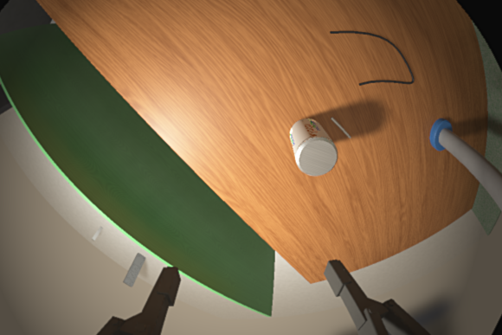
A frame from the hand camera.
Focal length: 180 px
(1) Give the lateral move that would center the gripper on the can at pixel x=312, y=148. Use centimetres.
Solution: right: 11.2 centimetres
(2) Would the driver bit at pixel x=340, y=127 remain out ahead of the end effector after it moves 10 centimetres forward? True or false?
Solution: true
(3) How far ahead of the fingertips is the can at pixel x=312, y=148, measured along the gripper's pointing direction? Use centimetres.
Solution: 18.9 centimetres
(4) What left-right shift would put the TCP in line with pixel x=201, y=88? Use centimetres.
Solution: left: 7.8 centimetres
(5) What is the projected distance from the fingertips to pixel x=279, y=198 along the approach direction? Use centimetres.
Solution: 36.5 centimetres
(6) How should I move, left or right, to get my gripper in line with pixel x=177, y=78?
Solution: left
